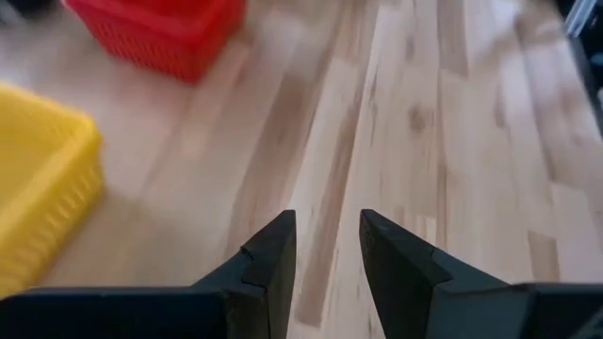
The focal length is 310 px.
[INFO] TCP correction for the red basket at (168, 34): 11.5 cm to the left, then 7.6 cm up
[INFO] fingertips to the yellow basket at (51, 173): 15.1 cm
